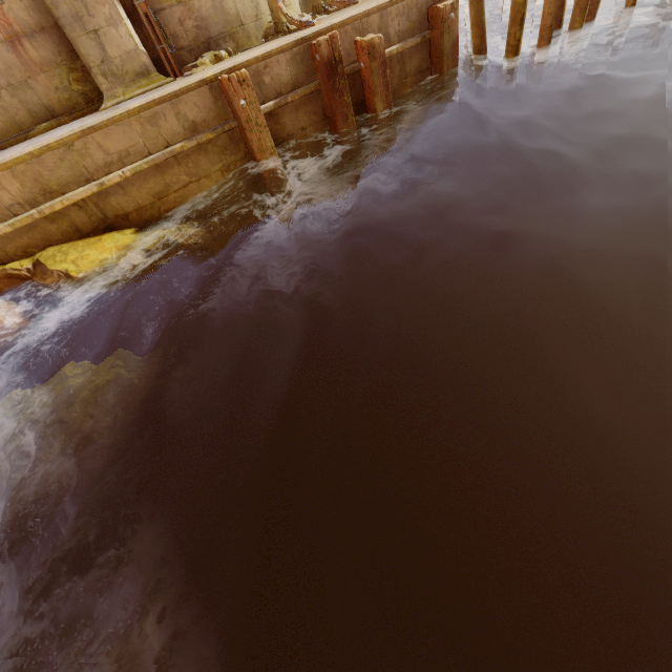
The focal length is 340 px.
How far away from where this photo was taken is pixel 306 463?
124 inches

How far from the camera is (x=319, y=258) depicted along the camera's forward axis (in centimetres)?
545

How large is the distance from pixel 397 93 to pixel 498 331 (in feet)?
20.1

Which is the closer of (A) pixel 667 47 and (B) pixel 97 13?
(B) pixel 97 13

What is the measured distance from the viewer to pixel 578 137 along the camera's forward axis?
5895mm

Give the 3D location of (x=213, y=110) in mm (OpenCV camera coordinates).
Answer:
(-2066, -3805, 5676)

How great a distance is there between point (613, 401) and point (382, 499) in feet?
6.86

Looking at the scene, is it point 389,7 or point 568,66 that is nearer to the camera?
point 389,7

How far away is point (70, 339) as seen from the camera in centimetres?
581

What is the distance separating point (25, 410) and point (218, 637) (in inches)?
131

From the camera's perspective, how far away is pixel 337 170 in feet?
24.0

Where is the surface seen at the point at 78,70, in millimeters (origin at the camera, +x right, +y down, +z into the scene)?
(-4831, -4969, 6297)

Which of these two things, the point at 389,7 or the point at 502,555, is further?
the point at 389,7

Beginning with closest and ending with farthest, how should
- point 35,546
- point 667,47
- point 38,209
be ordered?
point 35,546 < point 38,209 < point 667,47

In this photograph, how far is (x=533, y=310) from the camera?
3646 millimetres

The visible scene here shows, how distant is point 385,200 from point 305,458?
193 inches

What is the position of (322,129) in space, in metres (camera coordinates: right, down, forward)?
(-0.26, -4.12, 6.71)

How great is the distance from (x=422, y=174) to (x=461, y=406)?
5.08m

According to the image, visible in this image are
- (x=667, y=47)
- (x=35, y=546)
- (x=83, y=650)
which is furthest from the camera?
(x=667, y=47)

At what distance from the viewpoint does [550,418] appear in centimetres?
285

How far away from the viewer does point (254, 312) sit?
4.95m

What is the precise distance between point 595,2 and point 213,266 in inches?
350

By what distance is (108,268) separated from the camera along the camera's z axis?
545cm
